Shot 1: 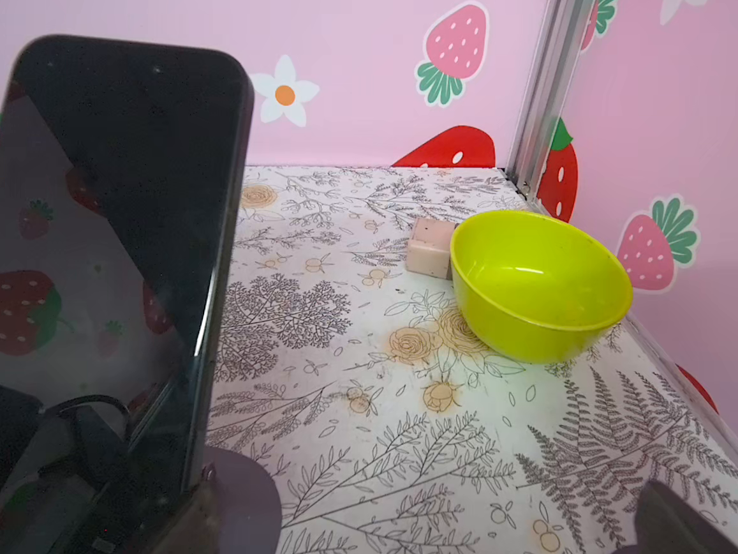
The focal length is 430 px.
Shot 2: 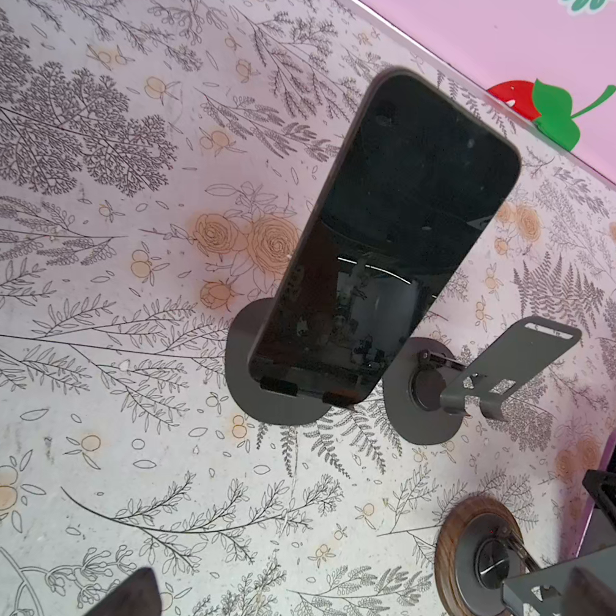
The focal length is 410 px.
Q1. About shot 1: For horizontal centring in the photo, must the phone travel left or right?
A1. right

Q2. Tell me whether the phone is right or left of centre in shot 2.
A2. right

